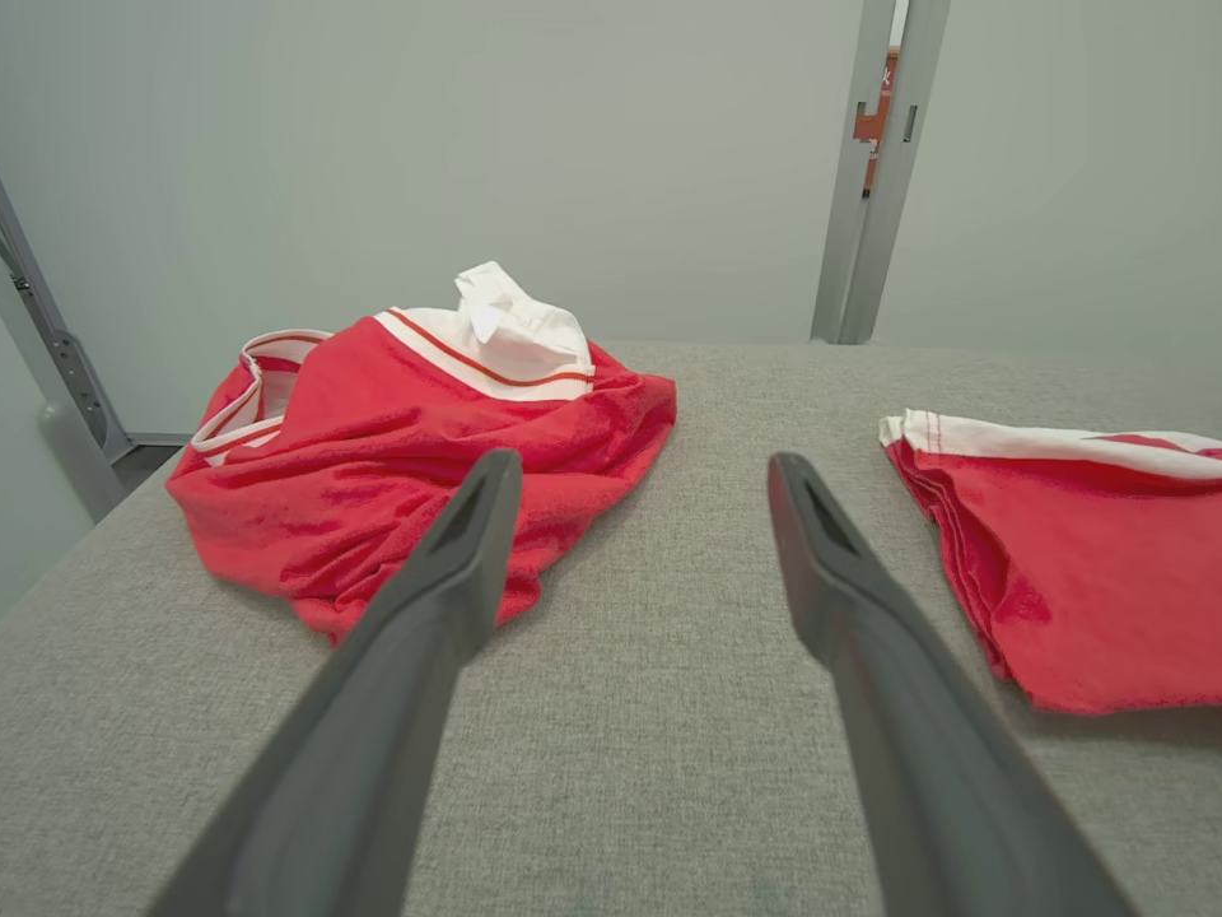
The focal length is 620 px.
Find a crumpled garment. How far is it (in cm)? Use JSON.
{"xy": [409, 471], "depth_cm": 24.0}
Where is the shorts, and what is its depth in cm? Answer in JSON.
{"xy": [1186, 573], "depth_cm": 22.0}
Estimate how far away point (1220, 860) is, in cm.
16.5
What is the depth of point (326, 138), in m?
0.660
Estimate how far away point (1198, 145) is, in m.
0.624
